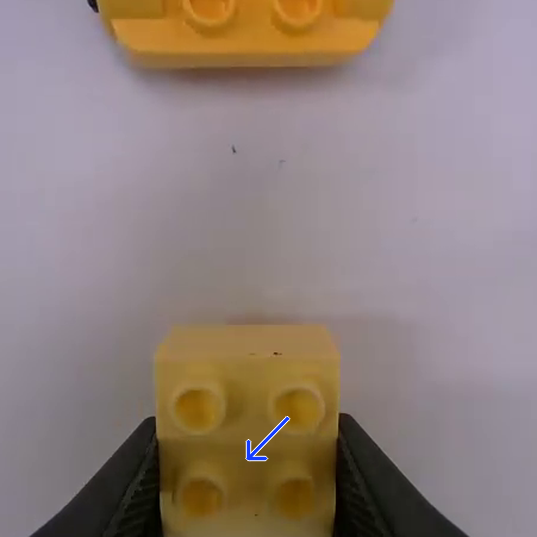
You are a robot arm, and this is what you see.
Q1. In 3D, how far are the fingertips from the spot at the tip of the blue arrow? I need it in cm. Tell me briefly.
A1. approx 1.5 cm

